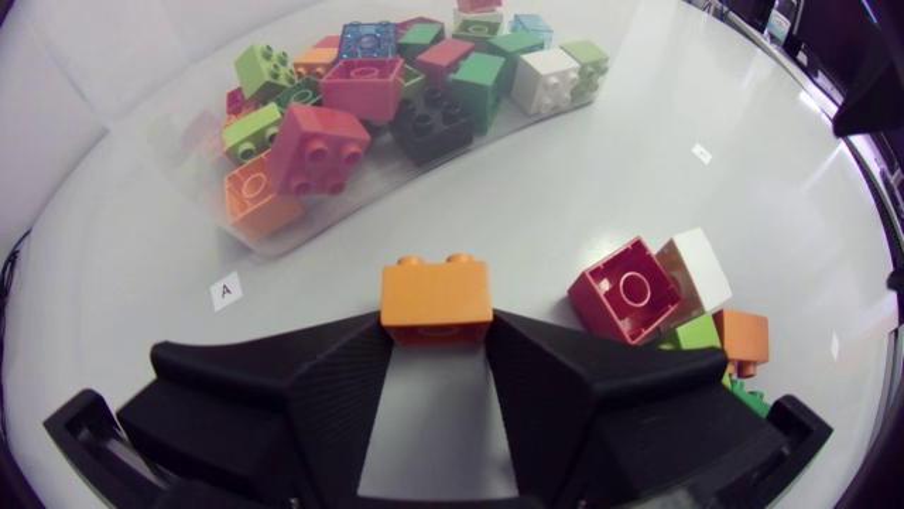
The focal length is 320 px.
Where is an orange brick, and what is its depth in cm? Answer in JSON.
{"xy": [439, 294], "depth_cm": 9.3}
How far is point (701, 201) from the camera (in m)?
0.140
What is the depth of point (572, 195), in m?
0.145
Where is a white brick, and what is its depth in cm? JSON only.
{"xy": [695, 269], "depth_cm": 8.8}
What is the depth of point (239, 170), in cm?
8.9
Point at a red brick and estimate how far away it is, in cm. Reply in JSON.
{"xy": [630, 289], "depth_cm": 10.1}
